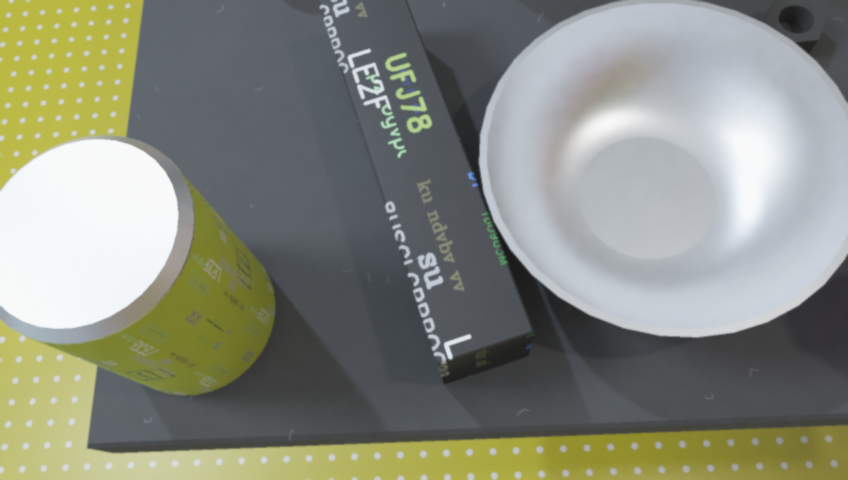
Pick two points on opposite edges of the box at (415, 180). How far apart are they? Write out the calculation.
True span: about 3.8 cm
Endpoints: (381, 192), (469, 163)
Span in the image = sqrt((469 - 381)^2 + (192 - 163)^2) = 93 px
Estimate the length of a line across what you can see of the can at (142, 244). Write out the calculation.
True span: about 7.4 cm
Endpoints: (94, 364), (175, 165)
Span in the image = sqrt((175 - 94)^2 + (364 - 165)^2) = 215 px
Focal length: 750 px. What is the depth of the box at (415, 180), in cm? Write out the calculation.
Distance from the camera = focal length * true span / span in the image = 750 * 3.8 / 93 = 30.6 cm
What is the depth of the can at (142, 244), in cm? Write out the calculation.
Distance from the camera = focal length * true span / span in the image = 750 * 7.4 / 215 = 25.8 cm
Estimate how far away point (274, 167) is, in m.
0.372
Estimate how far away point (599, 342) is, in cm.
32.9
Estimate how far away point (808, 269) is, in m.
0.295
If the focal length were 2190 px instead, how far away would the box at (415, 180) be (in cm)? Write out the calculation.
Distance from the camera = focal length * true span / span in the image = 2190 * 3.8 / 93 = 89.5 cm
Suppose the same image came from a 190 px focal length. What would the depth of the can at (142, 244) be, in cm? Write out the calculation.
Distance from the camera = focal length * true span / span in the image = 190 * 7.4 / 215 = 6.5 cm
